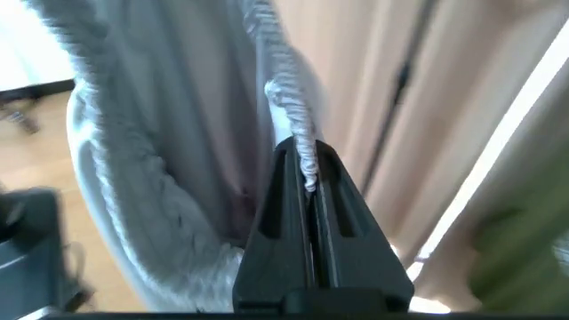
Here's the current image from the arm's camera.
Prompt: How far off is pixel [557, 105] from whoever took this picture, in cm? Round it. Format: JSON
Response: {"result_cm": 49}

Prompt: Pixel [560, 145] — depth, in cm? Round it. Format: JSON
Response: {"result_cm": 51}

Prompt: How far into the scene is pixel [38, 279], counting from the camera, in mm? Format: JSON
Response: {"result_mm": 347}

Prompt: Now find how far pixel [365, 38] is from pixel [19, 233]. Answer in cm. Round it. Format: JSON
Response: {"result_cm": 84}

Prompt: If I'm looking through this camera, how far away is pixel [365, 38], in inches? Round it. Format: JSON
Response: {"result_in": 31}

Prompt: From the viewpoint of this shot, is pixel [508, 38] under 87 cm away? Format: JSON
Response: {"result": true}

